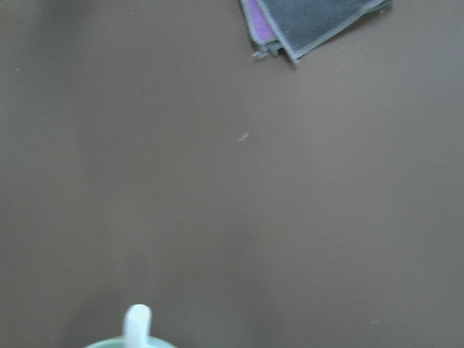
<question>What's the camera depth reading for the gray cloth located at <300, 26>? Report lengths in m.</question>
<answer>That's 0.309m.</answer>
